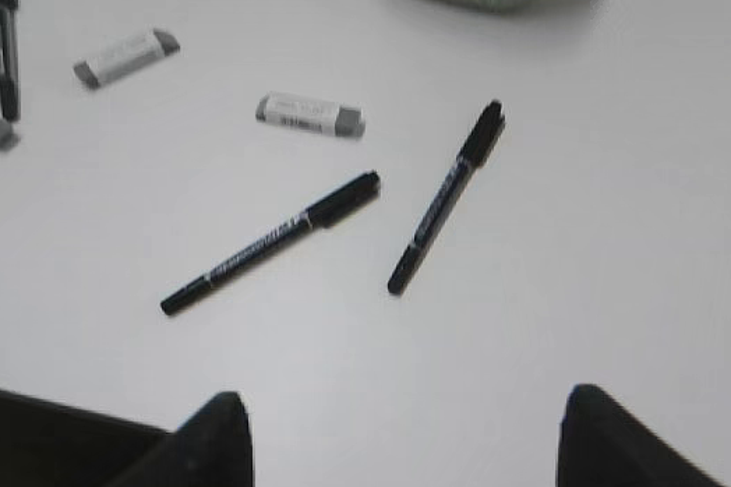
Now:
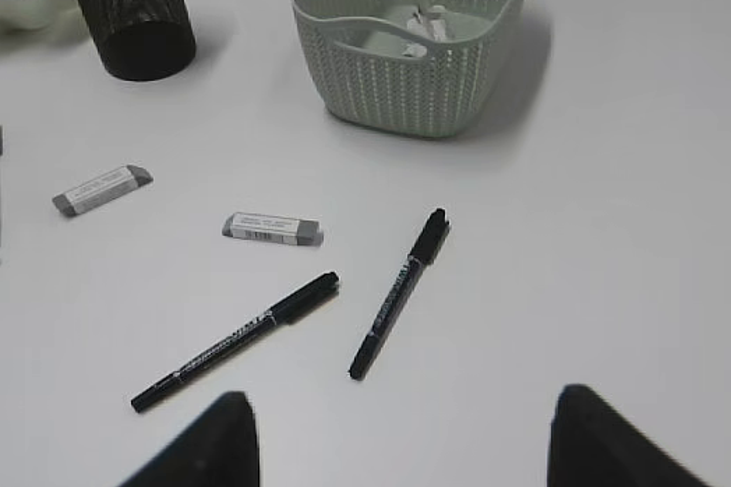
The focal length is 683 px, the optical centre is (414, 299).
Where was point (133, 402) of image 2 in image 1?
[162, 304]
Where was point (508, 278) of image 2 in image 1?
[567, 188]
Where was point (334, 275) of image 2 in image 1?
[375, 176]
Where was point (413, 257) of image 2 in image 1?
[462, 158]
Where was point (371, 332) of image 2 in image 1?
[413, 244]
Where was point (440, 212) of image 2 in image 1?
[495, 106]
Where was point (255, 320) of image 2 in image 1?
[290, 222]
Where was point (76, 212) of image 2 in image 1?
[99, 83]
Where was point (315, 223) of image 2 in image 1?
[357, 113]
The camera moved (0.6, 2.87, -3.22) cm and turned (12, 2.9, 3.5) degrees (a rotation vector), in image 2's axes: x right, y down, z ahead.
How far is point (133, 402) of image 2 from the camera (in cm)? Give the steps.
Same point in image 1: (162, 304)
Lens distortion: small
Without the rotation = (162, 304) rotated by (-12, -2.9, -3.5) degrees = (120, 468)
Parallax in y = 468 − 402 = 66 px
Pixels from centre = 468 − 299 = 169 px
Depth = (focal length × move down − pixels from centre × move ahead) ÷ parallax = (683 × 2.87 − 169 × (-3.22)) ÷ 66 = (1960.21 − (-544.18)) ÷ 66 = 2504.39 ÷ 66 = 37.9 cm
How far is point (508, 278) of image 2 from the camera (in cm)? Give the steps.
Same point in image 1: (567, 188)
Lens distortion: small
Without the rotation = (567, 188) rotated by (-12, -2.9, -3.5) degrees = (527, 324)
Parallax in y = 324 − 278 = 46 px
Pixels from centre = 324 − 299 = 25 px
Depth = (focal length × move down − pixels from centre × move ahead) ÷ parallax = (683 × 2.87 − 25 × (-3.22)) ÷ 46 = (1960.21 − (-80.5)) ÷ 46 = 2040.71 ÷ 46 = 44.4 cm
